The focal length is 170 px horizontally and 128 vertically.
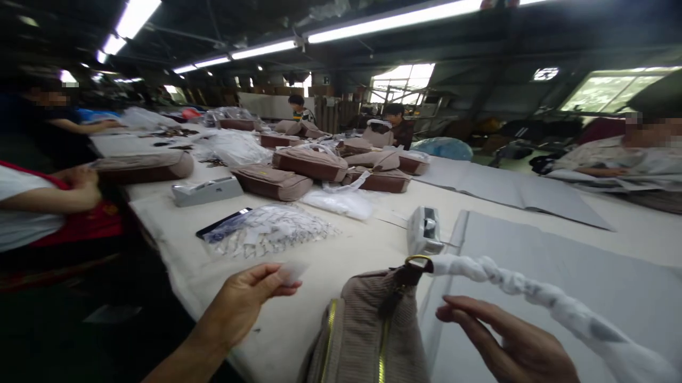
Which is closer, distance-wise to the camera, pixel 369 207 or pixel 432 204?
pixel 369 207

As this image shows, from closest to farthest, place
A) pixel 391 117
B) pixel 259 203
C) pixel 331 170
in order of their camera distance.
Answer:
pixel 259 203
pixel 331 170
pixel 391 117

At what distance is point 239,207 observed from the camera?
2.017ft

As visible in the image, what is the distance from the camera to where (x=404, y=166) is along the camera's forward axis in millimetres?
984

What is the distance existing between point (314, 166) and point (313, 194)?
16.8 cm

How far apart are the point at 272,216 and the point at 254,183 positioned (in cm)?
33.8

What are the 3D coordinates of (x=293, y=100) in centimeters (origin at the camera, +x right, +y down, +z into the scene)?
(-62.0, -151.5, 211.3)

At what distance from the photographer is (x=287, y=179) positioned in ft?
2.164

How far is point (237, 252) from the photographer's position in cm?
43.6

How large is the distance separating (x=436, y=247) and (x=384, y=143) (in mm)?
1432

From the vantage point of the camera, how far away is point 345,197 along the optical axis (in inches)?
27.46

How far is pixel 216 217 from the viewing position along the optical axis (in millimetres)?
560

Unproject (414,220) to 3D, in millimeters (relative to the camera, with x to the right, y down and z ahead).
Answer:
(235, 130, 537)

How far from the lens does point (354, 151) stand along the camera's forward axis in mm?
930

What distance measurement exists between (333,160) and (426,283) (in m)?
0.640

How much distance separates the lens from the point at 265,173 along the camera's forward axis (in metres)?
0.673

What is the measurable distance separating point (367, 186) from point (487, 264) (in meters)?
0.578

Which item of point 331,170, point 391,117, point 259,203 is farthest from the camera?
point 391,117

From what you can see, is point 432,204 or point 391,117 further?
point 391,117

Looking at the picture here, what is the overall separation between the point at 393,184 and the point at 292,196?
45.5 cm

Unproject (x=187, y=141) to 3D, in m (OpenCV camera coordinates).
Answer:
(-1.337, -0.554, 1.436)

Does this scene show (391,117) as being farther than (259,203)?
Yes

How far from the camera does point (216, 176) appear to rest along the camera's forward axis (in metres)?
0.908
